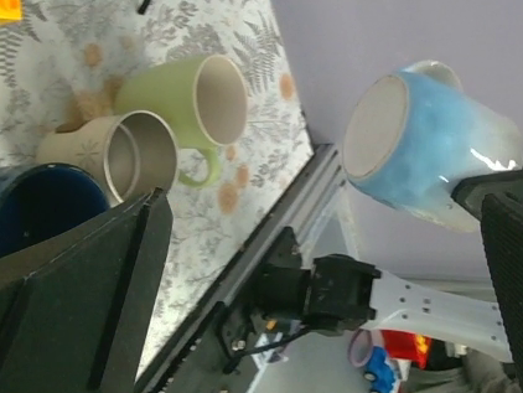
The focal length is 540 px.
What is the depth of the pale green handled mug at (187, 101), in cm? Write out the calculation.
Actual size ≈ 9.3 cm
Endpoints: (155, 66), (227, 144)
Apparent size = sqrt((227 - 155)^2 + (144 - 66)^2) = 106 px
Distance = focal length * actual size / apparent size = 540 * 9.3 / 106 = 47.4 cm
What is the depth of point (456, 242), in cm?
94.3
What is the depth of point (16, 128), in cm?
39.9
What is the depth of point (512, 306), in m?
0.12
